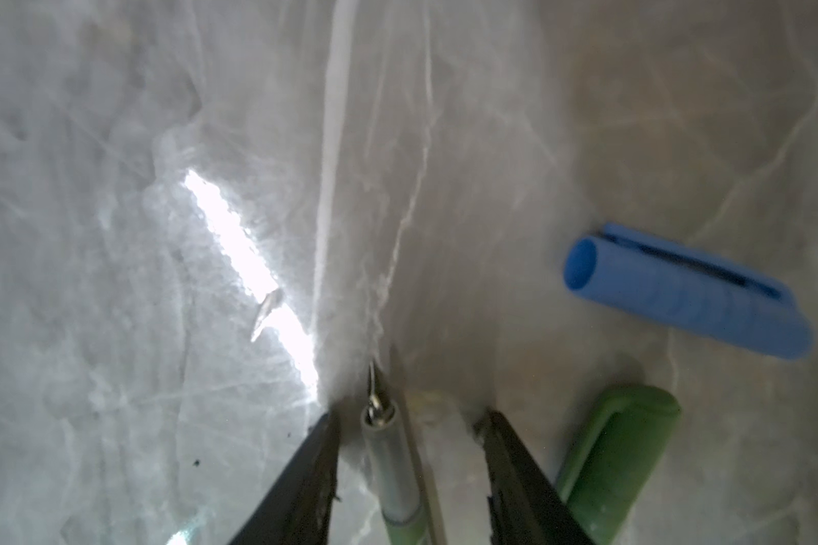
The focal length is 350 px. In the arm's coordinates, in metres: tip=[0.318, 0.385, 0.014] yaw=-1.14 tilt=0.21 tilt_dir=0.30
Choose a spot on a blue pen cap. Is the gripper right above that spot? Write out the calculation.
Blue pen cap: pixel (630, 270)
Going straight down, the gripper lands at: (405, 433)
Gap right in the image ≈ 0.048 m
Gap up in the image ≈ 0.047 m
Image right, in the arm's axes = (cos(yaw), sin(yaw)) = (cos(-1.14), sin(-1.14)) = (0.418, -0.909)
Image up, in the arm's axes = (-sin(yaw), cos(yaw)) = (0.909, 0.418)
Move = gap right × image right + gap up × image up = 0.048 × (0.418, -0.909) + 0.047 × (0.909, 0.418) = (0.063, -0.024) m
Target = tip + move = (0.318, 0.385) + (0.063, -0.024) = (0.381, 0.361) m
Length of the move = √(0.063² + (-0.024)²) = 0.067 m
Lined up (within 0.02 m)? 0.067 ≥ 0.02, so no
